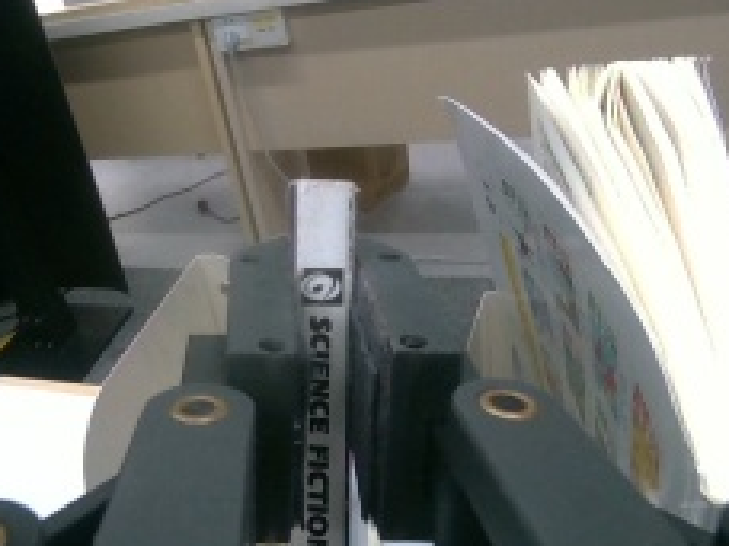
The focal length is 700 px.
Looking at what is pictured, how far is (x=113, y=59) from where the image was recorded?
5.283ft

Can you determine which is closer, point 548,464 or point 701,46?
point 548,464

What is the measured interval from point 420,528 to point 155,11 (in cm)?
162.9

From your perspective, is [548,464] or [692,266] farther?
[692,266]

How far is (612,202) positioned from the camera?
18.0 centimetres

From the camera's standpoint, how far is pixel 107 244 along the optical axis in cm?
152.7

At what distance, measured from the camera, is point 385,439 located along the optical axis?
0.267ft

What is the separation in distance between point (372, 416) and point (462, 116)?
0.181 m

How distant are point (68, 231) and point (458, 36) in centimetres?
95.2

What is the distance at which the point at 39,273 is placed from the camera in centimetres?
157.3

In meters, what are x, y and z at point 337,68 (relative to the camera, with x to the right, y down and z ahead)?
(-0.063, -0.454, 1.537)

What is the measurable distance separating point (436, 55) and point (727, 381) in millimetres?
1432

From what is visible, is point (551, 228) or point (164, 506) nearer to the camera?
point (164, 506)

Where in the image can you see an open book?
(647, 298)

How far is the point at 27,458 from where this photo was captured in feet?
1.612

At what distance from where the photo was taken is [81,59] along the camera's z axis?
1.624 m

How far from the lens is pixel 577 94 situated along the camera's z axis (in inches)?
9.38

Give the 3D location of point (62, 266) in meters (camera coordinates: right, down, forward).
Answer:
(-0.725, -0.014, 1.585)
